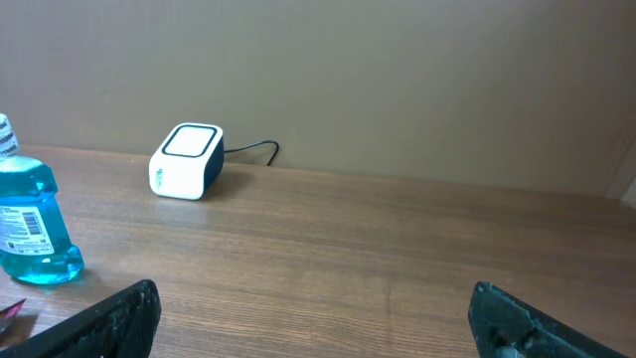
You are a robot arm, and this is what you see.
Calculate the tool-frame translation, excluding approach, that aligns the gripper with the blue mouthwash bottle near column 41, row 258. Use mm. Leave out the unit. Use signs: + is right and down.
-277, 135
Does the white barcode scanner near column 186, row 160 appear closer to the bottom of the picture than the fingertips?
no
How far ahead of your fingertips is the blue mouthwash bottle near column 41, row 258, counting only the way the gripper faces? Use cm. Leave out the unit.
18.5
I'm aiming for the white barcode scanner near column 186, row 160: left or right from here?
left
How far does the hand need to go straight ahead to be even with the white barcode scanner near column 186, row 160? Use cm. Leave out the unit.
38.7
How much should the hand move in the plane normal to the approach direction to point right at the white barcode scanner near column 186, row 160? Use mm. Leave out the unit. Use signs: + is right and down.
-200, 110
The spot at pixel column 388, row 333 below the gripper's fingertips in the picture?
yes
